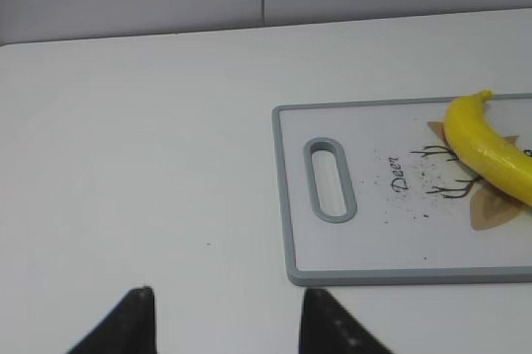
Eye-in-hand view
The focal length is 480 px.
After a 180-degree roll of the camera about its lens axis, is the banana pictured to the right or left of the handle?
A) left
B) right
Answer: A
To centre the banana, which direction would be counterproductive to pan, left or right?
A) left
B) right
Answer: A
